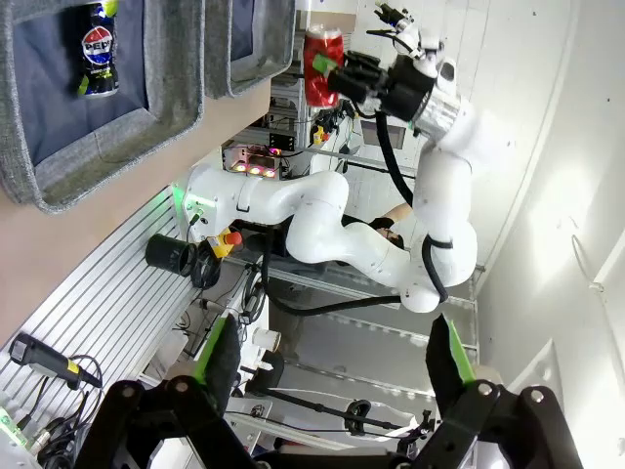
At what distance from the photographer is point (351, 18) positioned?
7.358ft

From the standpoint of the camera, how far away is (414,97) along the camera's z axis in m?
0.47

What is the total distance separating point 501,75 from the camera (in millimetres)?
2585

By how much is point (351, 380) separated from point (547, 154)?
2644 millimetres

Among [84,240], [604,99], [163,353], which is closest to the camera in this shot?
[84,240]

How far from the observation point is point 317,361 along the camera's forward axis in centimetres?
304.6

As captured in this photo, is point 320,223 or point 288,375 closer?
point 320,223

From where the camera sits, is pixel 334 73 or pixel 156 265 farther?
pixel 156 265

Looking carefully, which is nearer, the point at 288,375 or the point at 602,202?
the point at 602,202

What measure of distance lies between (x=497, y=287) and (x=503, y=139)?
320.7cm

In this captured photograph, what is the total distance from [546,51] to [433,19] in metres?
1.04

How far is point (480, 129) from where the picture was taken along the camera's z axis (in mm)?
467

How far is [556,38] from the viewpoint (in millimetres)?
2170

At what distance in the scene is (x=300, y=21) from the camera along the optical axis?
1.48m

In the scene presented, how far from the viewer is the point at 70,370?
1.688ft

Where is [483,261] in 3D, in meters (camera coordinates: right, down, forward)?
(1.877, 0.245, 3.669)

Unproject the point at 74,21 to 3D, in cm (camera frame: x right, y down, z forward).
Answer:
(-26.4, -23.8, 26.7)

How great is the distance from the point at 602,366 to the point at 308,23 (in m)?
2.32

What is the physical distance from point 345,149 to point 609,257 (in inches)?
77.51

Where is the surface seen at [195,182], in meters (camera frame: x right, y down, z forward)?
(-0.304, -0.144, 0.852)

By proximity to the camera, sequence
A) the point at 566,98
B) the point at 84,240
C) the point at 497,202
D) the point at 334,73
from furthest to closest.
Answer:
1. the point at 497,202
2. the point at 566,98
3. the point at 334,73
4. the point at 84,240

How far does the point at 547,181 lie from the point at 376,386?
231.0 centimetres

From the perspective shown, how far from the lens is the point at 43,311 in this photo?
47.8 cm
